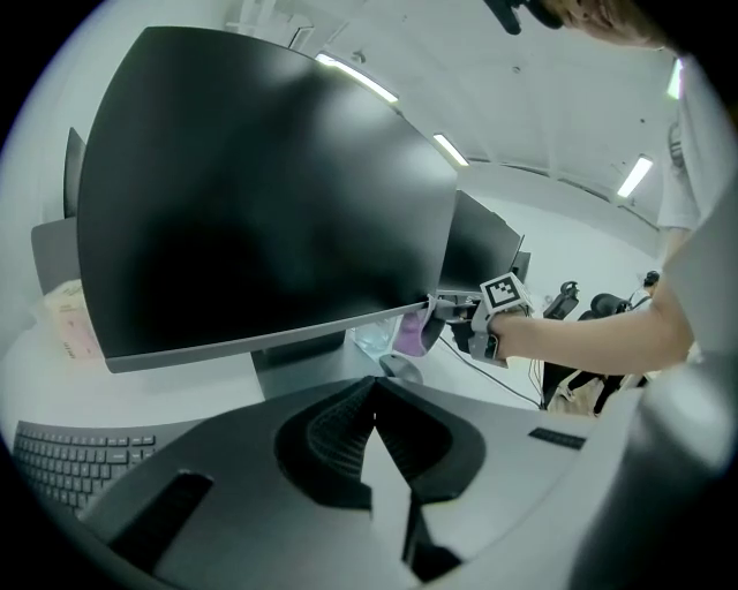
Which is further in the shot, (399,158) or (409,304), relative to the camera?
(409,304)

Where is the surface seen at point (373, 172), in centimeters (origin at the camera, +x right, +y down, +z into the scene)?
(0.1, -14.9, 19.4)

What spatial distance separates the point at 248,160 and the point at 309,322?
0.175 meters

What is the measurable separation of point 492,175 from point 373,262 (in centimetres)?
519.9

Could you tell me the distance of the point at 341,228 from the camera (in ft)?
0.630

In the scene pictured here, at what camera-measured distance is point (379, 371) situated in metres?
0.328

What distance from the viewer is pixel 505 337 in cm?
24.7

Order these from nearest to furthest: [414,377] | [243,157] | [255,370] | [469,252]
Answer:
[243,157], [255,370], [414,377], [469,252]

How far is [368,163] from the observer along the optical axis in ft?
0.608

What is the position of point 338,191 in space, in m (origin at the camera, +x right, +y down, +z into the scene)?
(-0.037, -0.109, 0.174)

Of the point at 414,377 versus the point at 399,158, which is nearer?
the point at 399,158

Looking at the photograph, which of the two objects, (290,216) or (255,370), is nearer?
(290,216)

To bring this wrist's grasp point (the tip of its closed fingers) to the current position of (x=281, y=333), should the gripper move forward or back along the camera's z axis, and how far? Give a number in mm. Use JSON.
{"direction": "forward", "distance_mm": 66}

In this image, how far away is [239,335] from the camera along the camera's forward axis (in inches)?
5.72

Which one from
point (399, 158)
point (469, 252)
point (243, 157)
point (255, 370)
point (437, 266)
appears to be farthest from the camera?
point (469, 252)

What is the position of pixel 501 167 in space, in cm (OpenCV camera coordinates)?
(318.6, -305.0, 317.1)

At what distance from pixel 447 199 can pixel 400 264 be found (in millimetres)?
194

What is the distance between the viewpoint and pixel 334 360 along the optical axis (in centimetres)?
32.6

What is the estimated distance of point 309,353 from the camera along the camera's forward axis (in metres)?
0.323

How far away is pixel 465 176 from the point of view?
390.9 centimetres

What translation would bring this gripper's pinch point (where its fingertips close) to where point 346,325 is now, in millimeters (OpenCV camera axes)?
(-44, -4, 128)

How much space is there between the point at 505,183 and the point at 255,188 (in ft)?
16.927

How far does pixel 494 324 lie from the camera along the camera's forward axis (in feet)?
0.863

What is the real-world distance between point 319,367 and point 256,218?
266 mm

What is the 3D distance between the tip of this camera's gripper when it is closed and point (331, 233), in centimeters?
14.9

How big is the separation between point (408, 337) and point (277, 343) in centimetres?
27.9

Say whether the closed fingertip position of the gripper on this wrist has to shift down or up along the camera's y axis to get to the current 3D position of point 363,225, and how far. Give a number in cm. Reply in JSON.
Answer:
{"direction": "up", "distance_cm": 13.6}
